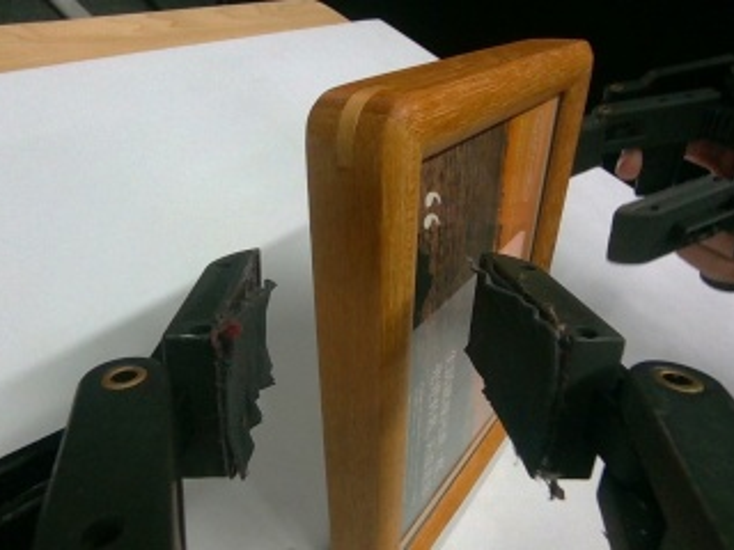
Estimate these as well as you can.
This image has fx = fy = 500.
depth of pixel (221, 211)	28.3cm
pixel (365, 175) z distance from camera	8.8cm
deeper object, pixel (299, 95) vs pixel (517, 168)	pixel (299, 95)
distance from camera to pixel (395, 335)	10.0cm
